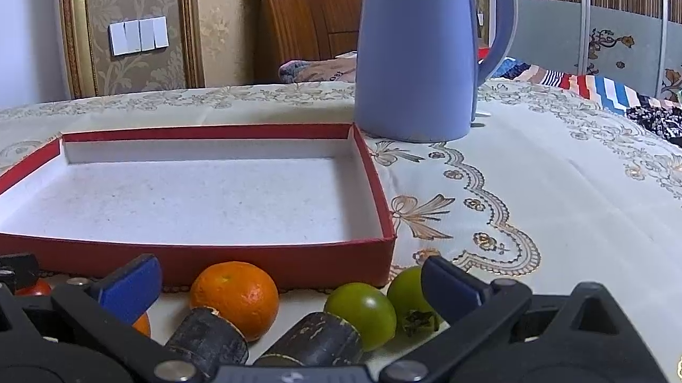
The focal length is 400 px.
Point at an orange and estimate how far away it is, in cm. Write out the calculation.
Position in the image: (236, 288)
Opposite edges: (200, 273), (275, 317)
Span in pixels = sqrt((275 - 200)**2 + (317 - 273)**2) = 87 px
Actual span ~ 4.2 cm
Distance from the camera = focal length * actual span / span in pixels = 400 * 4.2 / 87 = 19.3 cm
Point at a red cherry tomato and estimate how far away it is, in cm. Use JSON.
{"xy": [41, 283], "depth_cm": 18.9}
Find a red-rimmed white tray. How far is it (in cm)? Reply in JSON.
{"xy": [289, 200], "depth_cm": 30.6}
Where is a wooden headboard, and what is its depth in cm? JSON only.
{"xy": [309, 11], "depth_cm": 135.1}
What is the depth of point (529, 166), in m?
0.35
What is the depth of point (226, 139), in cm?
38.2
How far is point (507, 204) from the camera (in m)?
0.28
